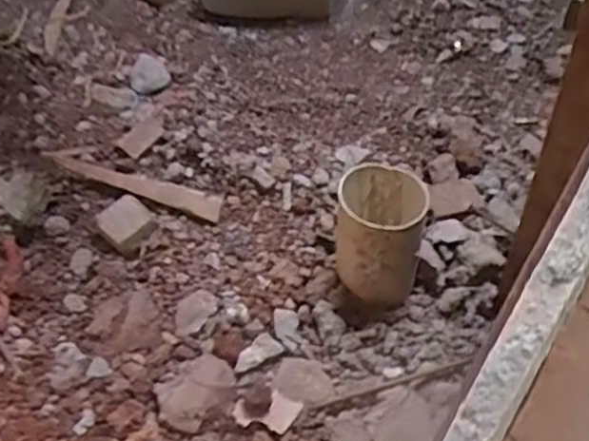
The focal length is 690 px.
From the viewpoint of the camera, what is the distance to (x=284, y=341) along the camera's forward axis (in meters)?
0.713

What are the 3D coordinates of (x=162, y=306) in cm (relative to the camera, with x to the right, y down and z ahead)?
(-14.1, 9.2, 73.7)

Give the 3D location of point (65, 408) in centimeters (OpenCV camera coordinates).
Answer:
(-22.1, 18.1, 66.5)

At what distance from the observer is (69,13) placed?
1.044m

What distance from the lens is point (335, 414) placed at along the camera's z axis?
0.673 m

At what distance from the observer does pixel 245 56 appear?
3.234 ft

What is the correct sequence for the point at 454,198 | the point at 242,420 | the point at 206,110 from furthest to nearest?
the point at 206,110
the point at 454,198
the point at 242,420

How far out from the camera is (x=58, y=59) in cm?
97.2

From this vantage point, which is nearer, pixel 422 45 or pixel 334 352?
pixel 334 352

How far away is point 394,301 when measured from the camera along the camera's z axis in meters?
0.732

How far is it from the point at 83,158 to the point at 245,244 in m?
0.242

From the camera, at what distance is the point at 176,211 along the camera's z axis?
81.8cm

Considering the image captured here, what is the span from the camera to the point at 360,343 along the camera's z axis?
0.706 metres

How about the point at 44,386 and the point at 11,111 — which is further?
the point at 11,111

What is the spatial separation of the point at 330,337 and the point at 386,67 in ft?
1.402

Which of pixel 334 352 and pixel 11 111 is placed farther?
pixel 11 111

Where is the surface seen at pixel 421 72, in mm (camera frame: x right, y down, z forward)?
(174, -203, 944)

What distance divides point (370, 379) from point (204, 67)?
19.74 inches

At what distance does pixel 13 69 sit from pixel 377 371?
0.667 meters

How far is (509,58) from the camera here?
976 mm

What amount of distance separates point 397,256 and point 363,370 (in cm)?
12.5

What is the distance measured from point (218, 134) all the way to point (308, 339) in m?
0.303

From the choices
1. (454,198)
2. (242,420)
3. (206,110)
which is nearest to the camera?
(242,420)
